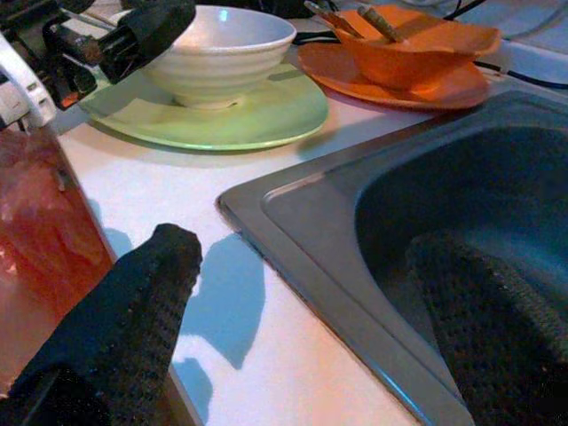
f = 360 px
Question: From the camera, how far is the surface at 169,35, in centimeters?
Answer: about 22.8 cm

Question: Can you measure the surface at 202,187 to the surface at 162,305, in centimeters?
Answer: about 16.8 cm

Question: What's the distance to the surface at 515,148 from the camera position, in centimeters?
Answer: about 36.5 cm

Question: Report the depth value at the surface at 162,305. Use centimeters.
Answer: about 7.6 cm

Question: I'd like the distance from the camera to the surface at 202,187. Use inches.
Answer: about 9.4 in

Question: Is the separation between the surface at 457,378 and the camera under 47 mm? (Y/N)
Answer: N

